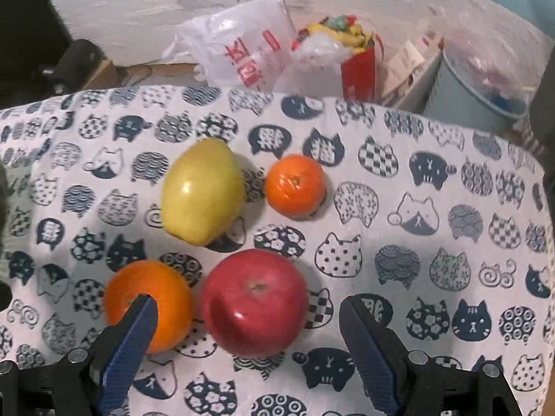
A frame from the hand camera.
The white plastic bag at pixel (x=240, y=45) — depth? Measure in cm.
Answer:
55.0
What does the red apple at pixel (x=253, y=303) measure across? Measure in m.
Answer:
0.065
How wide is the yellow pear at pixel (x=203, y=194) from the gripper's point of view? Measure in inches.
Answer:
2.4
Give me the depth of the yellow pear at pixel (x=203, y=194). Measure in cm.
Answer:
18.7
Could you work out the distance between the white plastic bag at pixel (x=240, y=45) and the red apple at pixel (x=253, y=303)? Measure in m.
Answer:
0.607
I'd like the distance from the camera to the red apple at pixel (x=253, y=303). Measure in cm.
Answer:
15.3
